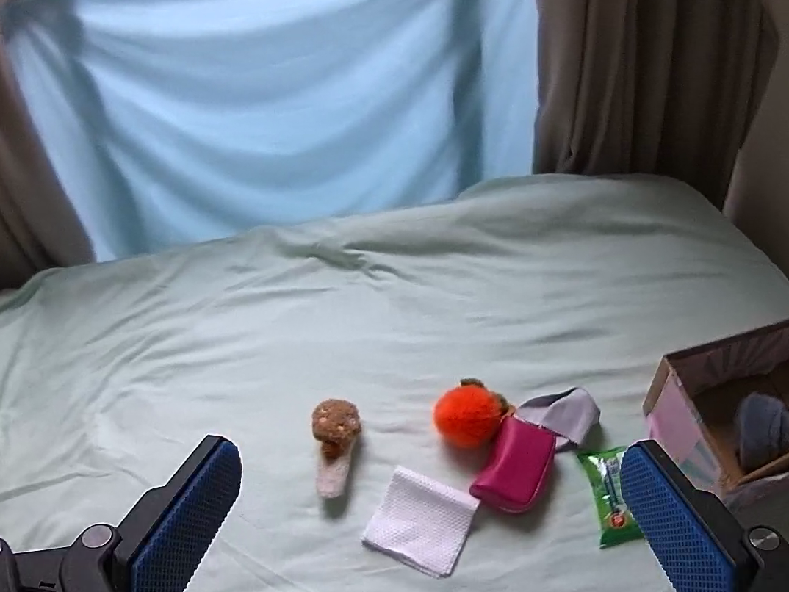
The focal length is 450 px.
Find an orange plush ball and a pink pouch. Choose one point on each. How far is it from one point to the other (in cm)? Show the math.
Orange plush ball: at (466, 415), depth ≈ 47.9 cm
Pink pouch: at (515, 471), depth ≈ 44.3 cm
Offset in the image plane ≈ 7.3 cm
Depth offset = 47.9 − 44.3 = 3.6 cm
Total distance = √(offset in the image plane² + depth offset²) = √(7.3² + 3.6²) = 8.1 cm
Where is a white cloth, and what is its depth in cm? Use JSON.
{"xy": [422, 521], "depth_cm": 44.0}
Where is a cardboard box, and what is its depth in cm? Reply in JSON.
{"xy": [699, 385], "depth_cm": 50.2}
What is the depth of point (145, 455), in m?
0.50
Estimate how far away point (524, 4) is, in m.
0.85
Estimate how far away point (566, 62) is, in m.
0.75
